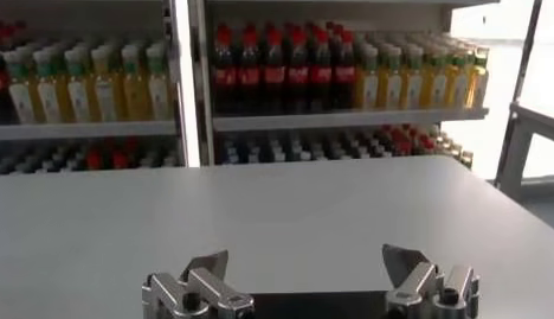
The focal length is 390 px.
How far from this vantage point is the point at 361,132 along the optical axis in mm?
1454

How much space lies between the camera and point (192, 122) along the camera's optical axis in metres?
1.042

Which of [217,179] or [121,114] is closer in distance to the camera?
[217,179]

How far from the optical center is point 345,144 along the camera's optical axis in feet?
4.530

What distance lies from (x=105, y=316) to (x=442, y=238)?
1.210 feet

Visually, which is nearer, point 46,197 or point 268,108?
point 46,197

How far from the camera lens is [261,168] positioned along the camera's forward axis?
64.4cm

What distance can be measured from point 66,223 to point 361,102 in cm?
90.7

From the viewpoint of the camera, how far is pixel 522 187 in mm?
2122

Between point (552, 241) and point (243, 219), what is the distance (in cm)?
37.7

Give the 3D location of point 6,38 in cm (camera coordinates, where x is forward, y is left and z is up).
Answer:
(114.3, 75.5, 33.6)

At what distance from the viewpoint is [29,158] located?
1.285m

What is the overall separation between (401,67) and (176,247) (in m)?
0.965

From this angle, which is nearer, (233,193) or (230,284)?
(230,284)

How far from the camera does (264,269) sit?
409mm

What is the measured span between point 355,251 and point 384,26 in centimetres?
124.5

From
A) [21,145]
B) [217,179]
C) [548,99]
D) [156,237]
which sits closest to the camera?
[156,237]

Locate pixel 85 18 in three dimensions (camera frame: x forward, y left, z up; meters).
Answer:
(1.355, 0.637, 0.469)

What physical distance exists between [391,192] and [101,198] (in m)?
0.412

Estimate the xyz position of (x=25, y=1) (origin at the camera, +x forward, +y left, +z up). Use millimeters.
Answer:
(1321, 810, 507)

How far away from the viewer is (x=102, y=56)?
1095 millimetres

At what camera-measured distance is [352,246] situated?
17.60 inches

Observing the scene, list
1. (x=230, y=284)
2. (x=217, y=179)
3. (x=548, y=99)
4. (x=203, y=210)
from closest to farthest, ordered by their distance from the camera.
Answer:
(x=230, y=284) → (x=203, y=210) → (x=217, y=179) → (x=548, y=99)
